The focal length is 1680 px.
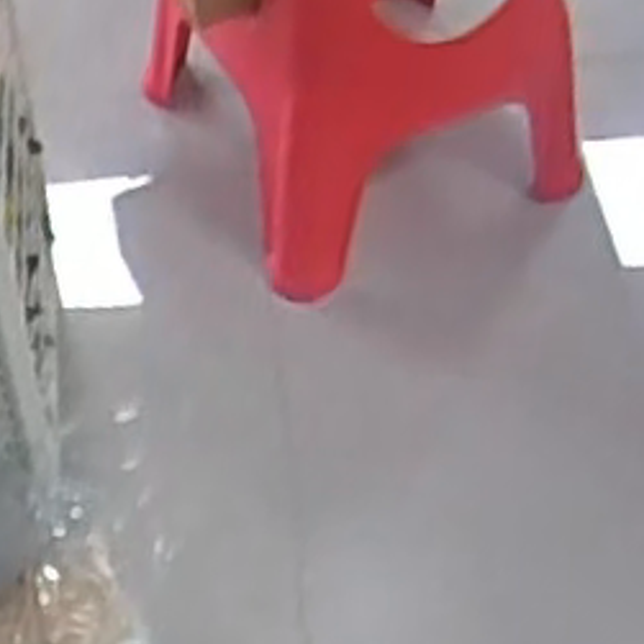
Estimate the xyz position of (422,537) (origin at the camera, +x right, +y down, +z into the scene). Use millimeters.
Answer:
(98, 214, 1718)

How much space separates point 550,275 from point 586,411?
16.8 cm

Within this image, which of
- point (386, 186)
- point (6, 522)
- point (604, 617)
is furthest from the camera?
point (386, 186)

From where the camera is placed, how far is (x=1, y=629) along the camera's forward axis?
56.22 inches

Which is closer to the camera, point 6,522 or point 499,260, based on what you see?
point 6,522

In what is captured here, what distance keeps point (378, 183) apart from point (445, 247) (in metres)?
0.113

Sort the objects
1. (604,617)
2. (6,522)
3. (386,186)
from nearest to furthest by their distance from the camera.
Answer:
1. (6,522)
2. (604,617)
3. (386,186)

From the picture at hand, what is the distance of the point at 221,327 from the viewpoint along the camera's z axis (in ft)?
6.173

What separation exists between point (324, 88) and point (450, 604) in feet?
1.767

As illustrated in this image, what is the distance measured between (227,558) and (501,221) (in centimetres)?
51.8

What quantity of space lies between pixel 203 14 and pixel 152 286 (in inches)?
12.32

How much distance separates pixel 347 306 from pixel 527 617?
15.94 inches

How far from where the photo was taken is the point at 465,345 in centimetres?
185.2

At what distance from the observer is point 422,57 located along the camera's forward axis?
1.809m

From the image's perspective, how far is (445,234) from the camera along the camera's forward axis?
6.225 ft

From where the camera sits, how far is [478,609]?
167.9cm

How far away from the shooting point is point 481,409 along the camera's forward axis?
5.929ft

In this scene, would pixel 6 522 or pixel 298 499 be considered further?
pixel 298 499

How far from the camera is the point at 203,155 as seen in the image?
1.888 meters

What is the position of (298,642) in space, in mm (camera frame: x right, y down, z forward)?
(-23, 303, 1630)

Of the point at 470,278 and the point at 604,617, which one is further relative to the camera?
the point at 470,278

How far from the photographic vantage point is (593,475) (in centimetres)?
178.0

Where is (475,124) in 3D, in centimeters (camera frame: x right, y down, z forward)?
(16.8, -21.6, 184.9)
